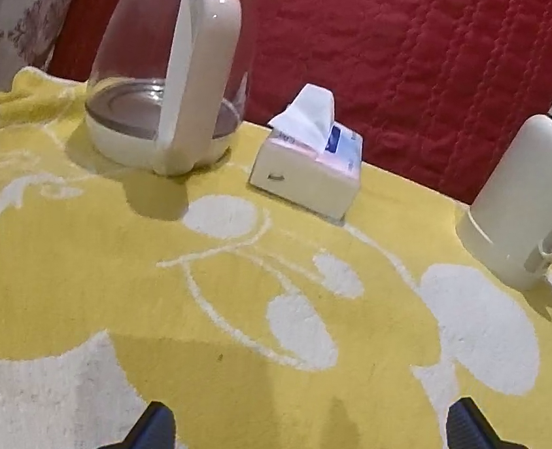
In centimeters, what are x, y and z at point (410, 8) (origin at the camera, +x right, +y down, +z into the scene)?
(28.4, -50.1, 78.2)

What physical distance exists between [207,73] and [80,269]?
14.7 centimetres

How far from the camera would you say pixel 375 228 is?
384 mm

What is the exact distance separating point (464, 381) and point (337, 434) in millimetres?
119

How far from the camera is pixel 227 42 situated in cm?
24.5

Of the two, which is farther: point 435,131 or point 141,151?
point 435,131

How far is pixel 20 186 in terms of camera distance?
0.25 metres

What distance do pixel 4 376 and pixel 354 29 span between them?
868 mm

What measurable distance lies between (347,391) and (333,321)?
5.3 centimetres

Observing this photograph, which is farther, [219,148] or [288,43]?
[288,43]

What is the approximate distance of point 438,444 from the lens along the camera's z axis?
0.20m

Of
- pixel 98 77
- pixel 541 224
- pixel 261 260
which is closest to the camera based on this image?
pixel 261 260

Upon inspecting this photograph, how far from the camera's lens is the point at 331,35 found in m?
0.80

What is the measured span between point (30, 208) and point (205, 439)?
0.19m

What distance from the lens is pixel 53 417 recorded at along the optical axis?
0.14 metres

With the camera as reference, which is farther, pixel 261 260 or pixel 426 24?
pixel 426 24

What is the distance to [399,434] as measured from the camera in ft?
0.64

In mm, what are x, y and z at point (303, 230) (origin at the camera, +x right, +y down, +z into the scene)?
(23, 5, 332)

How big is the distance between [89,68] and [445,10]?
0.82 metres

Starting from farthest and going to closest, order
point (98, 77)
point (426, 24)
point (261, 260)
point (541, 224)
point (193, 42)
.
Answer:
point (426, 24) > point (541, 224) > point (98, 77) > point (261, 260) > point (193, 42)

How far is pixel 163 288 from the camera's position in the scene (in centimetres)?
23.1

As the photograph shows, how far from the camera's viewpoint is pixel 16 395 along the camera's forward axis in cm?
14.5

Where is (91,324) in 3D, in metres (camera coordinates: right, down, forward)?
(-0.099, 0.049, 0.193)
